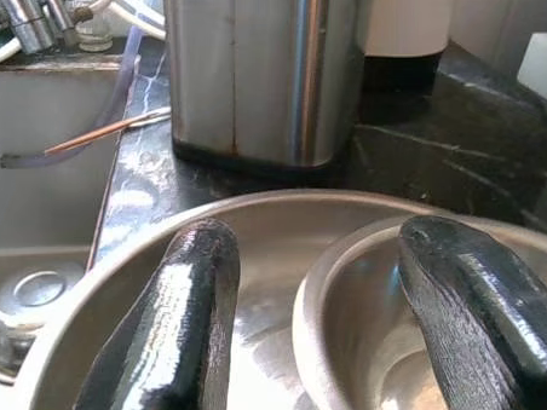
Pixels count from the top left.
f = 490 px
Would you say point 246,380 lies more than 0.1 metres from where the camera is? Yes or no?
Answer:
yes
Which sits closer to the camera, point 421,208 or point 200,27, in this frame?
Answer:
point 421,208
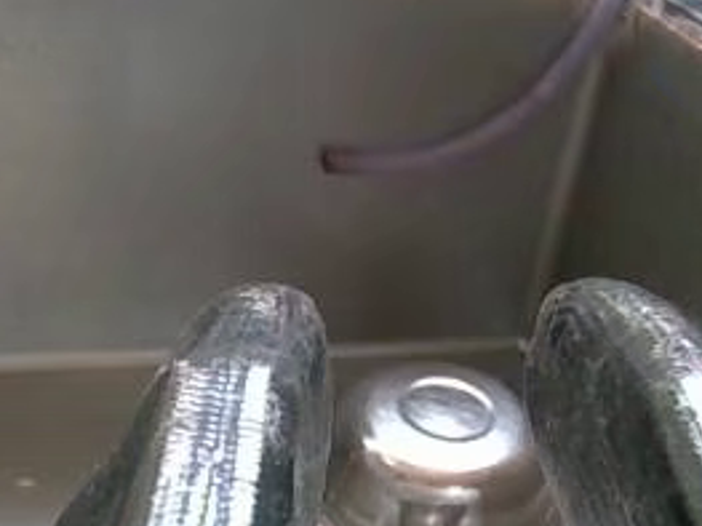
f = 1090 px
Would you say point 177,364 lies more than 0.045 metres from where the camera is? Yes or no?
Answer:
yes
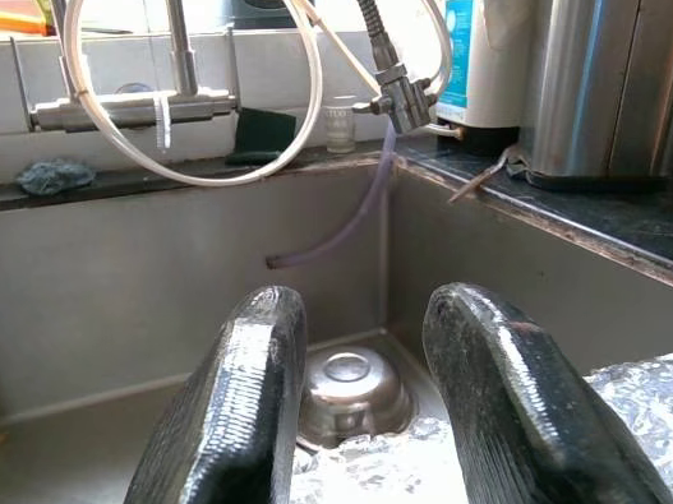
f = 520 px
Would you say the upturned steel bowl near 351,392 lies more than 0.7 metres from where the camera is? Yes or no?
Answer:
no
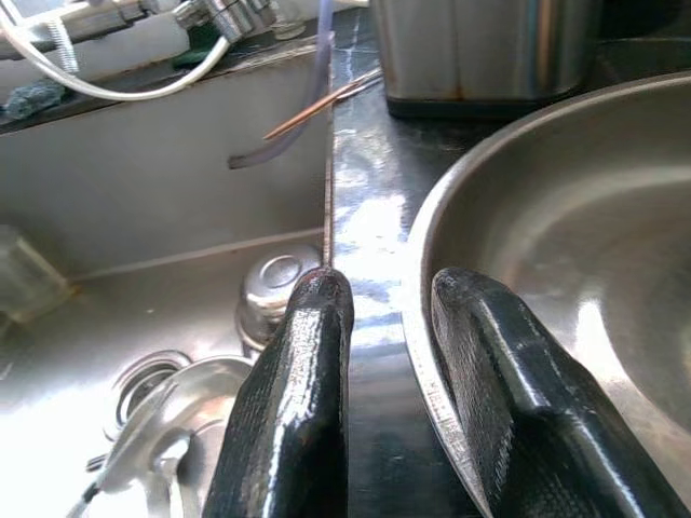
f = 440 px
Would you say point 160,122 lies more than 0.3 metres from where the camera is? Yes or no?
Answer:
yes
